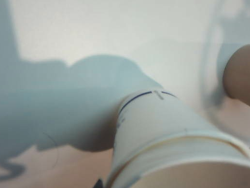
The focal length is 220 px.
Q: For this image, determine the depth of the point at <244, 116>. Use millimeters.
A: 241 millimeters.
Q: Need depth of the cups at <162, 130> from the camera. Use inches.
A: 4.0 inches.
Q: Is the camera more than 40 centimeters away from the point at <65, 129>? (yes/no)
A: No.
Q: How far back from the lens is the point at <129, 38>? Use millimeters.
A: 163 millimeters.
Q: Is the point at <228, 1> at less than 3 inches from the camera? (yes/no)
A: No.
